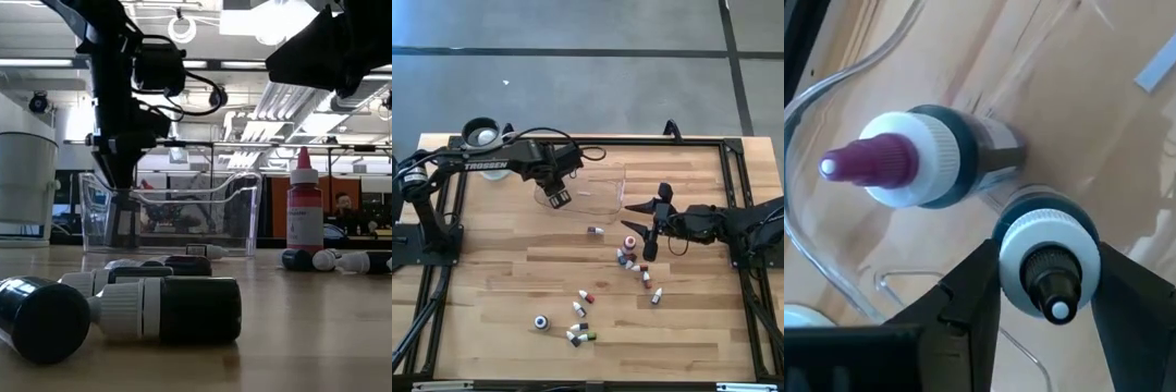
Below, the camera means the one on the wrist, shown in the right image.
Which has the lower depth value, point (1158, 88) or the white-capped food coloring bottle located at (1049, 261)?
I'd say the white-capped food coloring bottle located at (1049, 261).

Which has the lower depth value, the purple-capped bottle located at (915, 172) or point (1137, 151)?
I'd say the purple-capped bottle located at (915, 172).

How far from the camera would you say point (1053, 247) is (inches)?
That's 3.4 in.

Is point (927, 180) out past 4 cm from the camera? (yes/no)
yes

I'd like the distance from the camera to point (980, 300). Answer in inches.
Approximately 2.7 in.

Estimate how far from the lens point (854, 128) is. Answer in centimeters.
It's roughly 22.2 cm from the lens.

